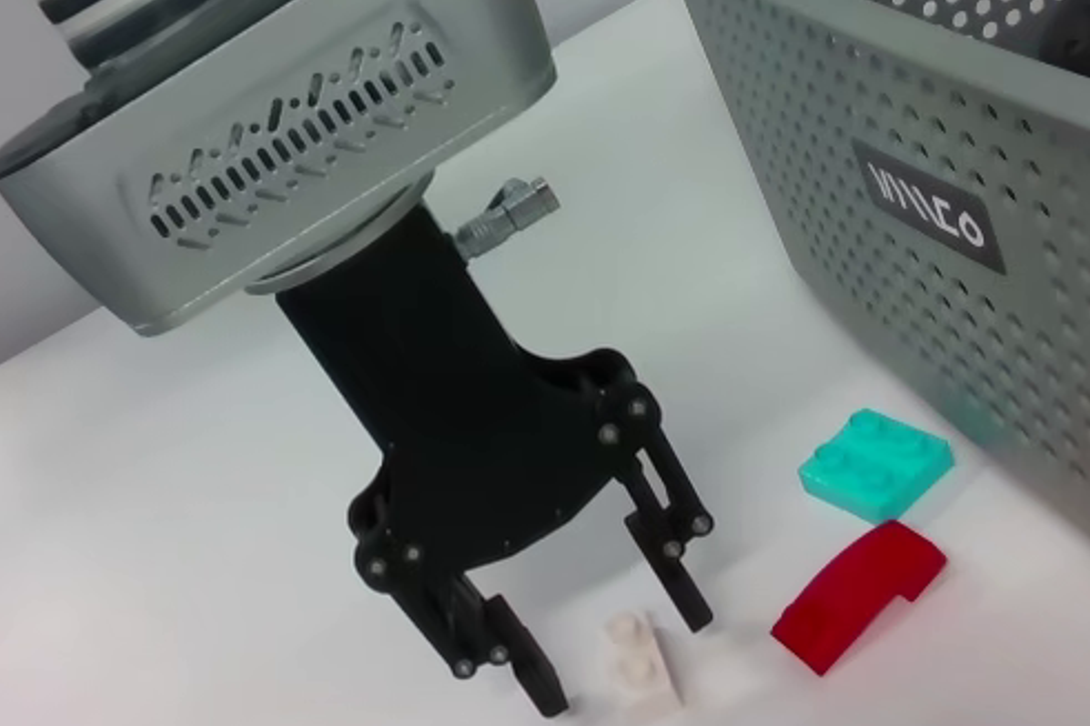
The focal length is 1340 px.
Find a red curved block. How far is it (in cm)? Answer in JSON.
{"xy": [855, 591], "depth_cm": 35.5}
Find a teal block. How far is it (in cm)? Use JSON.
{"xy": [877, 462], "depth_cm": 38.9}
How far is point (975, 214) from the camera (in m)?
0.303
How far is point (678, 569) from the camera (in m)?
0.369
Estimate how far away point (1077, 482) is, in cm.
32.8
